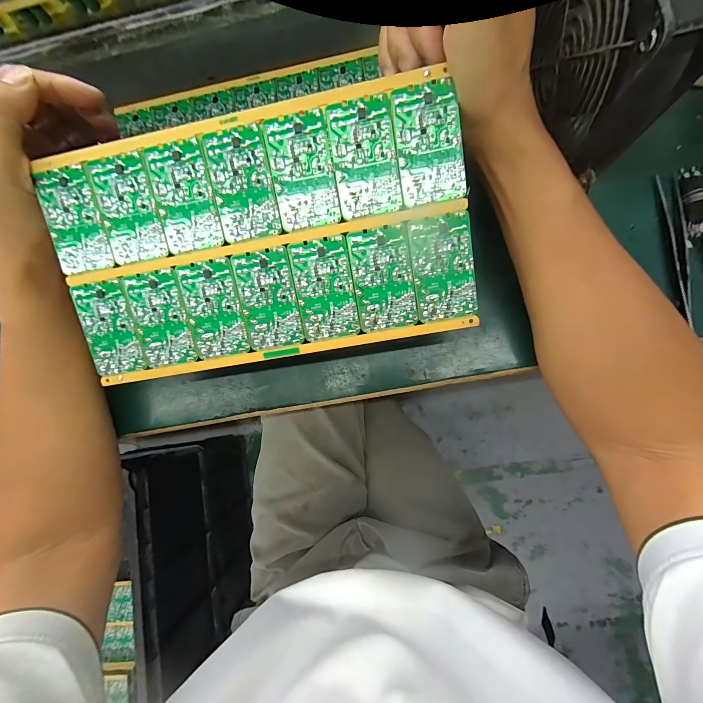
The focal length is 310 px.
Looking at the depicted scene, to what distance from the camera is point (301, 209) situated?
191 millimetres

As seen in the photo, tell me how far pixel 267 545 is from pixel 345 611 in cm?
15.0

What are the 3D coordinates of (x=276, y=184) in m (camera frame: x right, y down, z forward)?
(-0.045, -0.101, 0.189)

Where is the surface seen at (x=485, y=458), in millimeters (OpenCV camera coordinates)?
(417, 333, 974)

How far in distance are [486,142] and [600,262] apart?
0.099 meters

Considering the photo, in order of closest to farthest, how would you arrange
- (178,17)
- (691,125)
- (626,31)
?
(626,31) → (178,17) → (691,125)

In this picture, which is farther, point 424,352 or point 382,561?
point 382,561

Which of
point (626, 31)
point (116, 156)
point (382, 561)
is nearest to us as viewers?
point (626, 31)

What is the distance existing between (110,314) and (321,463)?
268 millimetres

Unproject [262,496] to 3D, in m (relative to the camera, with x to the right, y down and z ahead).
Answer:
(-0.115, 0.188, 0.405)

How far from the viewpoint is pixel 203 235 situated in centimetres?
19.9

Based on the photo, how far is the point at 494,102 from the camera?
172 millimetres

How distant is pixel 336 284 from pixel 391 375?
9.5 cm

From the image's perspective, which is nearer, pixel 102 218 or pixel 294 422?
pixel 102 218

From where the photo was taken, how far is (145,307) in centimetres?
21.0

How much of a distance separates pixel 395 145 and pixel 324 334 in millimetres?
119

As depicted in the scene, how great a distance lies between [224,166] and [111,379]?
0.164 meters

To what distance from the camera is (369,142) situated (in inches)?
7.16

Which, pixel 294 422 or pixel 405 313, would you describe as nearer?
pixel 405 313

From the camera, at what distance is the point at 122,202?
19.7 centimetres

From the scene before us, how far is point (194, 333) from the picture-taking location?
0.210 metres

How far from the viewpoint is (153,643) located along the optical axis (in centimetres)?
54.9

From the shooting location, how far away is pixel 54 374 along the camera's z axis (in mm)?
240
